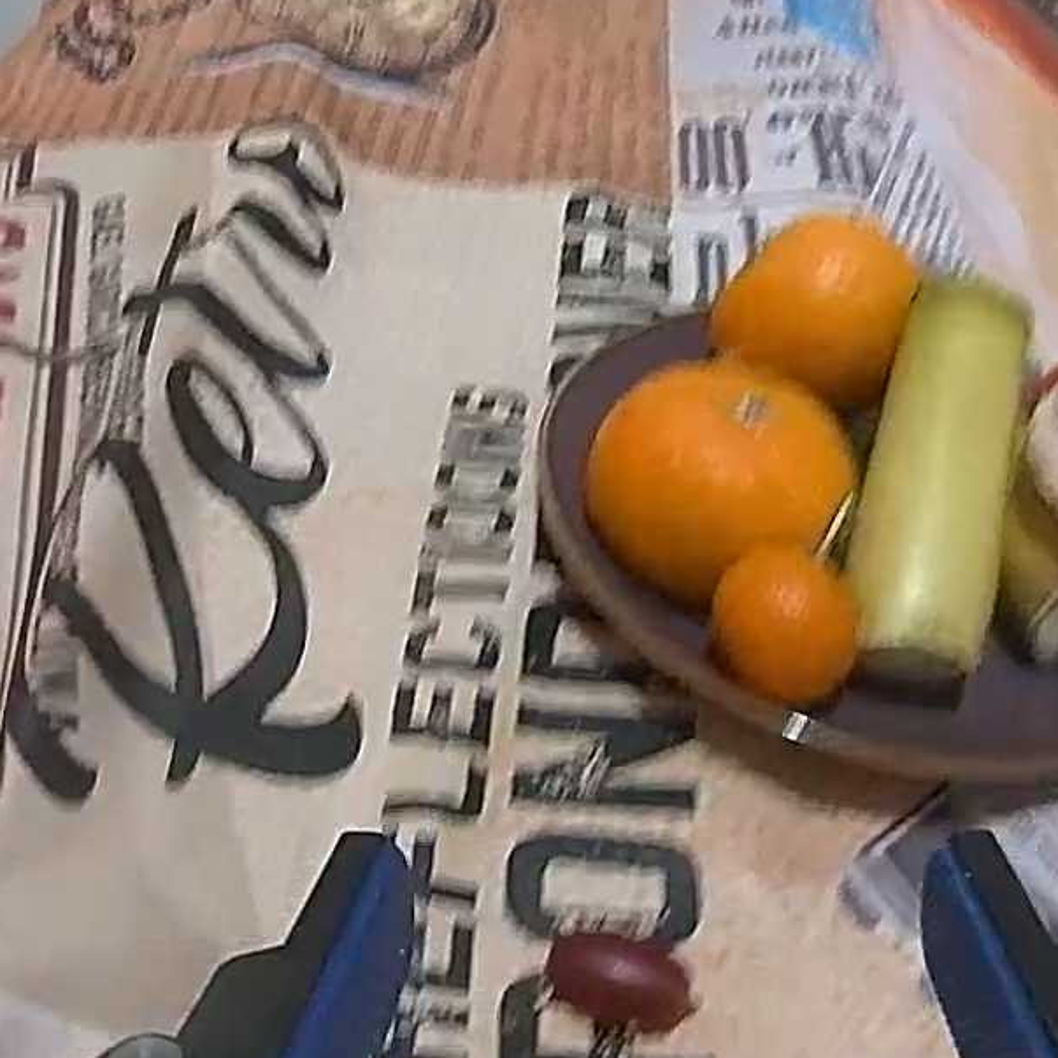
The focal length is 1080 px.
If the dark plate near column 1016, row 725 must end up exactly halfway across the photo, which way does it travel, left or right? Answer: left
Which side of the long pale-green fruit near column 918, row 551 needs a block so the large orange near column 714, row 457 can't slide sideways into it, right or left, from the camera's view? Answer: left
Suppose the long pale-green fruit near column 918, row 551 and the large orange near column 714, row 457 switched positions. On which side of the large orange near column 714, row 457 would the long pale-green fruit near column 918, row 551 then be, right or left? Answer: left
Which half of the picture (left or right) would you mask so that the small orange near column 781, row 614 stays visible? Answer: left
If I push the dark plate near column 1016, row 725 from its right side, will it move away from the centre or toward the centre of the photo? Answer: toward the centre
